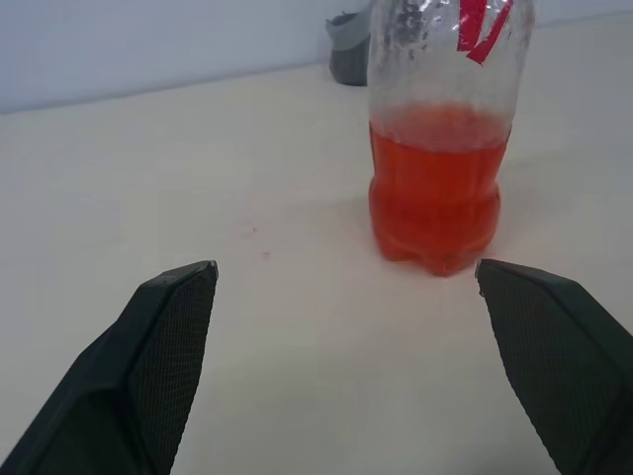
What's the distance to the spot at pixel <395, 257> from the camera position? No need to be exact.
21cm

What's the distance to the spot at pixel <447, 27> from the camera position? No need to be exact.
14cm

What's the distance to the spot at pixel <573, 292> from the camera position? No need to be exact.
7cm

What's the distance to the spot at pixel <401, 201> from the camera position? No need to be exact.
19cm

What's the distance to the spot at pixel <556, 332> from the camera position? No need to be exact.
7cm

